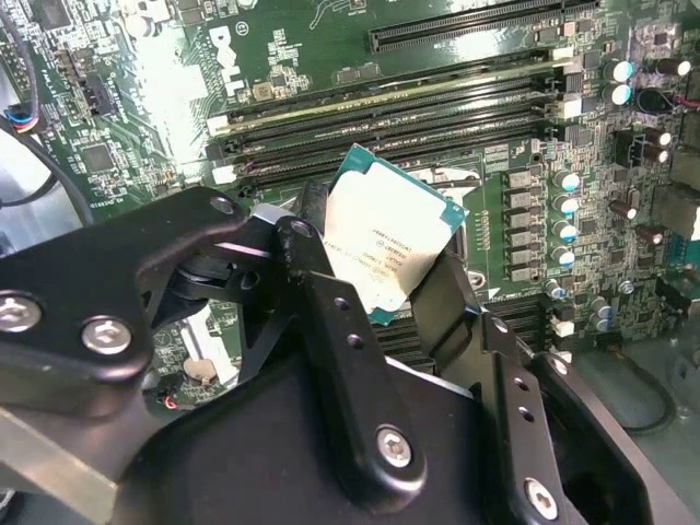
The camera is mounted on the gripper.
<question>At what distance from the camera does the spot at pixel [418, 351] appear?</question>
<answer>25.3 centimetres</answer>
<question>Estimate the real-world distance between the spot at pixel [83, 263] and the spot at pixel [418, 351].</question>
<answer>20.9 centimetres</answer>
<question>Quick one: how much further out is the spot at pixel [457, 154] than the spot at pixel [83, 263]?</question>
<answer>13.4 centimetres</answer>
<question>camera to the spot at pixel [403, 459] distance pls</question>
<answer>6.1 centimetres</answer>
<question>Is the distance from the camera to the spot at pixel [555, 417] smaller than the distance from the camera to the spot at pixel [341, 207]?</question>
<answer>yes</answer>
<question>Estimate how far from the lens the spot at pixel [452, 348] is.</question>
<answer>12.4 centimetres</answer>
